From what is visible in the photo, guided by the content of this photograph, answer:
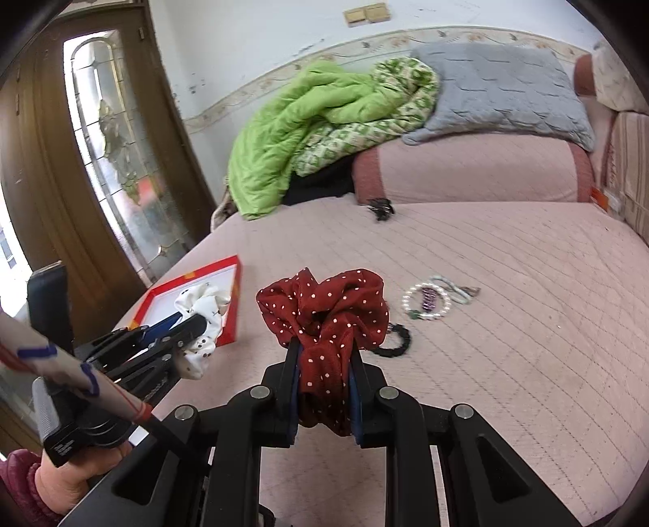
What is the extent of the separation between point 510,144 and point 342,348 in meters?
0.748

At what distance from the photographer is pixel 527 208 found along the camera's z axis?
441 mm

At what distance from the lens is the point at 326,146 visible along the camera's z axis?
697 mm

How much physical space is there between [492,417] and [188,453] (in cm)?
23.9

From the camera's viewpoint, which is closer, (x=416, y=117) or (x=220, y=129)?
(x=416, y=117)

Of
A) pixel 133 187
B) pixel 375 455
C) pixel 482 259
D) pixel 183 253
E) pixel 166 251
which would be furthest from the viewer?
pixel 183 253

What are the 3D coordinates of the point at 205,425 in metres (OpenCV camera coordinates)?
(-0.037, 0.047, 0.064)

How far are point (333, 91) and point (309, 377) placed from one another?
837 millimetres

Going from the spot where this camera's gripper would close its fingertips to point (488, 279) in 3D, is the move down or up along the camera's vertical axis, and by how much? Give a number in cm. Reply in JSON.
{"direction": "up", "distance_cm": 3.8}

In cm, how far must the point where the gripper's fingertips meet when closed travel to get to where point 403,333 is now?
18.4

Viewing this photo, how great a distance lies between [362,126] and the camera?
0.627 meters

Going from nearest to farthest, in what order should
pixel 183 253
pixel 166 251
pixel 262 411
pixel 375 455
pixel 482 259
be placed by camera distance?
1. pixel 262 411
2. pixel 375 455
3. pixel 482 259
4. pixel 166 251
5. pixel 183 253

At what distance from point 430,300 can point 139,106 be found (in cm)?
143.8

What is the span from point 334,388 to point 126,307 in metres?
1.135

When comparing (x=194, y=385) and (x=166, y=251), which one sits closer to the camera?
(x=194, y=385)

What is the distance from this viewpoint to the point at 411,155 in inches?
23.66

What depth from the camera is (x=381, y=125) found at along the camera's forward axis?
0.604 metres

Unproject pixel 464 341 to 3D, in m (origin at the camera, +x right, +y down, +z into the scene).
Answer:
(0.168, 0.071, 0.249)

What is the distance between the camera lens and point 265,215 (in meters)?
0.810

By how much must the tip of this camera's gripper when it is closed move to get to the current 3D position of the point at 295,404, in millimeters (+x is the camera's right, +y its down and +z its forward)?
(-10, 7, -50)

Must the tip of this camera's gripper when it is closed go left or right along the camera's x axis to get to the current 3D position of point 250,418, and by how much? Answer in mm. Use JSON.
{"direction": "left", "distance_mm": 22}

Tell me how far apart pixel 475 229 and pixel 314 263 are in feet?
1.114

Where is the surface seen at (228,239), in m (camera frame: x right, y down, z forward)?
(-0.294, -0.129, 0.753)

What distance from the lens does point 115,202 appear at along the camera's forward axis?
2.536ft

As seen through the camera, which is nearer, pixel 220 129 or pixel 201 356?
pixel 201 356

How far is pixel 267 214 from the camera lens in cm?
81.0

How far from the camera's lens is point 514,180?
1.587 ft
